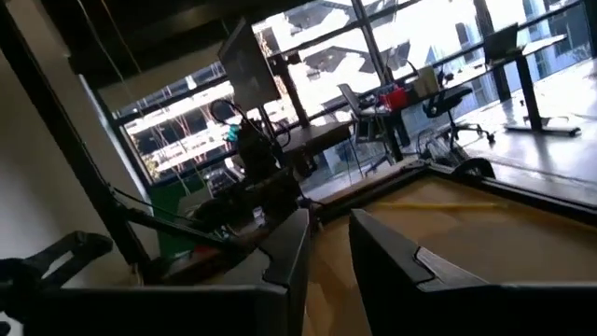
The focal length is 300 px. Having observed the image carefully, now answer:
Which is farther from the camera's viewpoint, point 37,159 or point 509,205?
point 37,159

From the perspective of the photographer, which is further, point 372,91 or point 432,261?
point 372,91

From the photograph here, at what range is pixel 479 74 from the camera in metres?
2.382

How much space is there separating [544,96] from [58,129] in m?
4.369

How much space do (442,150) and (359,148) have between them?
0.890 m

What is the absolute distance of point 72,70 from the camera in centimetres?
287.5

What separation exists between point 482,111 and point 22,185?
4718 millimetres

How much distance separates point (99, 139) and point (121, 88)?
619 mm

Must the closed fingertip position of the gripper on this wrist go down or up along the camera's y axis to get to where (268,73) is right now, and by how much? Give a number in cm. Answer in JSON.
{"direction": "up", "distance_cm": 39.1}

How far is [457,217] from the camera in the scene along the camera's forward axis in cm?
54.1

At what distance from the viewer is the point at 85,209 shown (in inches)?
113.33

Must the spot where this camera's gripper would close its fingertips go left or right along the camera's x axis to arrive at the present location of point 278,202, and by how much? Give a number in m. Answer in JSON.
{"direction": "left", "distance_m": 0.070}

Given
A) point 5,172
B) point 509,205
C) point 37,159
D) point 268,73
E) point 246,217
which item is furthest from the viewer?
point 37,159

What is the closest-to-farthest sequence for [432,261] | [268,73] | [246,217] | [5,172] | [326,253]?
[432,261]
[326,253]
[246,217]
[268,73]
[5,172]

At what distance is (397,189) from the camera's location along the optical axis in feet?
2.486

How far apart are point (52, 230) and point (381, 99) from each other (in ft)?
9.894

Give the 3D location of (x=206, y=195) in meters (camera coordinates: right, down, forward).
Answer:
(-0.392, 0.105, 1.230)

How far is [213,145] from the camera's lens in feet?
11.212

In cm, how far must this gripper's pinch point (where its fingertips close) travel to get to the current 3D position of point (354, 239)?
1.5

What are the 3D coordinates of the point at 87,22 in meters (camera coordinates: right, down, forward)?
(-2.075, -1.404, 2.886)

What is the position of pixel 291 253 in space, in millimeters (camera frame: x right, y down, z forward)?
(-3, 20, 72)

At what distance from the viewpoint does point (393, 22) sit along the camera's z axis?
137.86 inches

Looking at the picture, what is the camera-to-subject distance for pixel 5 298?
601mm

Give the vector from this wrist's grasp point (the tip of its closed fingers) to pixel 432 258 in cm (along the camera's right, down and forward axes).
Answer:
(1.9, 0.2, -4.0)

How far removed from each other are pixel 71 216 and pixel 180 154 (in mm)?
1150

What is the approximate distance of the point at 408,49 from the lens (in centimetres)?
355.7

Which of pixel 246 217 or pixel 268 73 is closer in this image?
pixel 246 217
